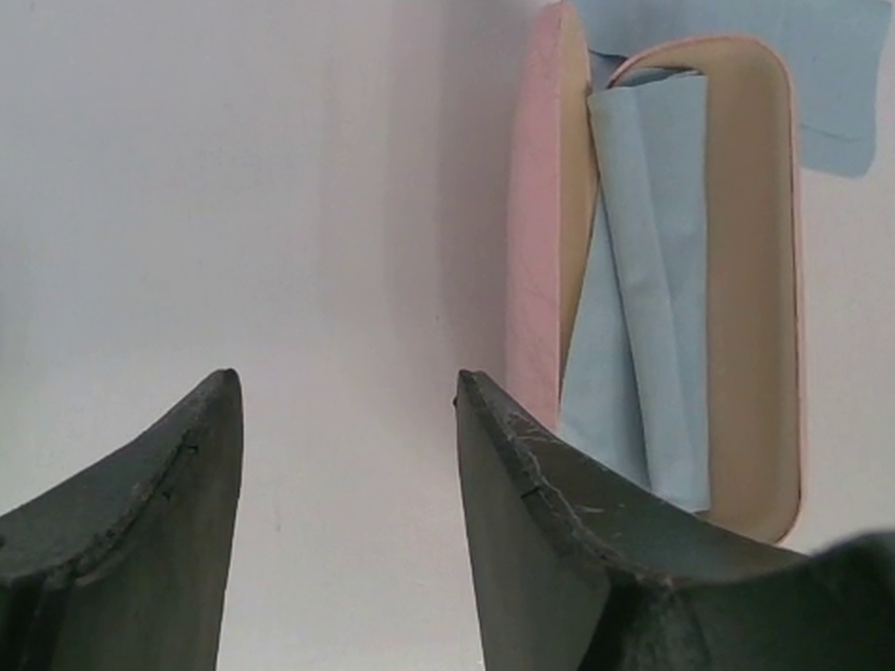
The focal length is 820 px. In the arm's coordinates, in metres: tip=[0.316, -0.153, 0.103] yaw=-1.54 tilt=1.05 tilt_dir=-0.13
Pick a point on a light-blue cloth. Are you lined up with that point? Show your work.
Light-blue cloth: pixel (633, 399)
Going straight down, the gripper lands at: (265, 402)
Offset right in the picture ≈ 0.113 m
Offset up in the picture ≈ 0.000 m
Picture right, in the arm's axes = (cos(yaw), sin(yaw)) = (cos(-1.54), sin(-1.54)) = (0.031, -1.000)
Picture up, in the arm's axes = (-sin(yaw), cos(yaw)) = (1.000, 0.031)
Move = offset right × picture right + offset up × picture up = 0.113 × (0.031, -1.000) + 0.000 × (1.000, 0.031) = (0.004, -0.113) m
Target = tip + move = (0.316, -0.153) + (0.004, -0.113) = (0.320, -0.266) m
Distance to move = √(0.004² + (-0.113)²) = 0.113 m
Lined up (within 0.02 m)? 0.113 ≥ 0.02, so no
